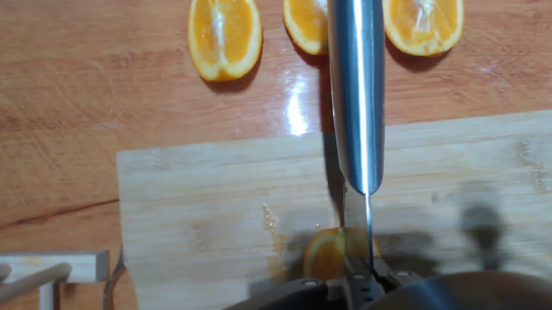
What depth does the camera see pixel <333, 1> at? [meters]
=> 0.207 m.
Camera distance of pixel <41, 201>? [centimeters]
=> 33.8 cm.
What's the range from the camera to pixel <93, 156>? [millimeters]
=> 338 mm.
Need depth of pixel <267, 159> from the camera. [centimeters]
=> 31.4 cm.
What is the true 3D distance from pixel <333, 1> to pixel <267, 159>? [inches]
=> 5.2 in.
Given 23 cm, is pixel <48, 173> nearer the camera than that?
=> Nope.
